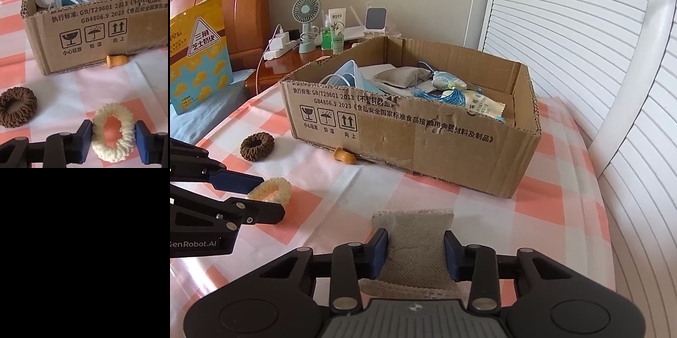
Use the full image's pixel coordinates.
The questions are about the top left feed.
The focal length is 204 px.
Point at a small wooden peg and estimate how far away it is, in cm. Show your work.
Location: (116, 60)
Edge pixels: (106, 62), (128, 61)
Size in the image = √((128 − 106)² + (62 − 61)²) = 22 px
Actual size ≈ 2.5 cm
Distance = focal length × actual size / size in the image = 204 × 2.5 / 22 = 23.2 cm
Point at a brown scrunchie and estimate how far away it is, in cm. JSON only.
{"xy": [14, 110], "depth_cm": 18.1}
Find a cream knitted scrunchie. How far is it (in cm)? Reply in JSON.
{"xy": [108, 152], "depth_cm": 13.5}
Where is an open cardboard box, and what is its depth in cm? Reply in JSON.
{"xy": [144, 24], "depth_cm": 21.1}
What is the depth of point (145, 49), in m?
0.241
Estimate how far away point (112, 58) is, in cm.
22.1
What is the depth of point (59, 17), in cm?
16.9
